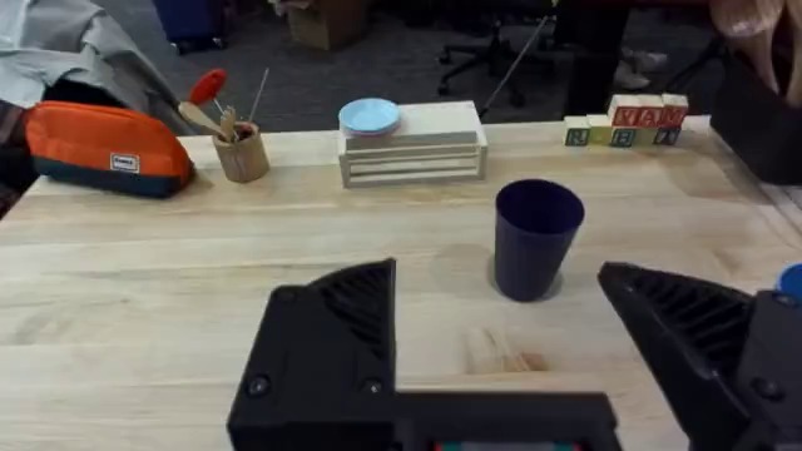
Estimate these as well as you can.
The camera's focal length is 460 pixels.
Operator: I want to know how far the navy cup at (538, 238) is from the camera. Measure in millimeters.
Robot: About 372 mm.
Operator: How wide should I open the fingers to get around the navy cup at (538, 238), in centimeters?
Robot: 6.3 cm
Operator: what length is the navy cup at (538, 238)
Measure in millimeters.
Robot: That's around 116 mm.
